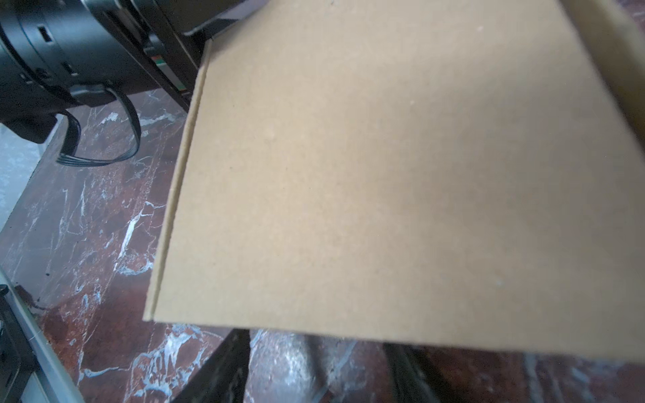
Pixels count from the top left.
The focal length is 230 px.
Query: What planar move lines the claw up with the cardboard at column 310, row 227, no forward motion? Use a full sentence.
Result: Aligning the claw with the cardboard at column 310, row 227 in the gripper's frame takes 0 inches left and 2 inches up.
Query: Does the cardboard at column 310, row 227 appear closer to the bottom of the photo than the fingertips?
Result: No.
